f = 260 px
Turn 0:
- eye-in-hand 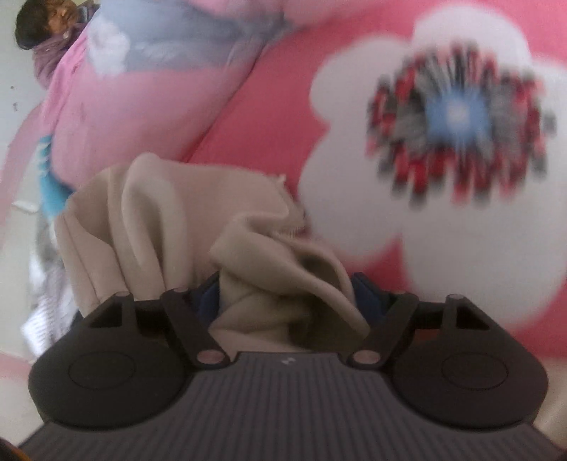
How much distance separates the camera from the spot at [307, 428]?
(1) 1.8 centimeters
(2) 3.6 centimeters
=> 2
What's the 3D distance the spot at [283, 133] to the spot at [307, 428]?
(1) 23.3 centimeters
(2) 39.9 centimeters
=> 1
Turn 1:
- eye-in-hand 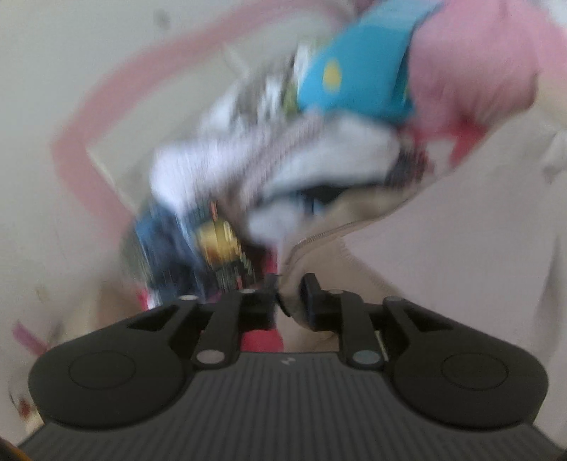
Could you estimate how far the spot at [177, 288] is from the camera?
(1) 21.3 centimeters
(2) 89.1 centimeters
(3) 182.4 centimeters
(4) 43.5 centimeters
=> 4
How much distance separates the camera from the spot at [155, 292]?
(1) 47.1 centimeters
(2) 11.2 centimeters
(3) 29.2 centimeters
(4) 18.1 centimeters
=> 1
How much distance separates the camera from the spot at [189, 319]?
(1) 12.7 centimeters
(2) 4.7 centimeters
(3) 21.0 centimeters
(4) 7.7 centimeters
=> 4
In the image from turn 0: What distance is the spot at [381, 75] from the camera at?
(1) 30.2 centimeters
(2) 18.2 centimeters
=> 2
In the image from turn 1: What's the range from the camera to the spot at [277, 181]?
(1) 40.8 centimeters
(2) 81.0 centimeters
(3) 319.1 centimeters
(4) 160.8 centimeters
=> 1
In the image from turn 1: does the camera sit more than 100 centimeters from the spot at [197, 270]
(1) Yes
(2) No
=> 2
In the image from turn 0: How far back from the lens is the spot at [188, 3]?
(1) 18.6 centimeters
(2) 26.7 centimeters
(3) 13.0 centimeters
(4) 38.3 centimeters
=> 1
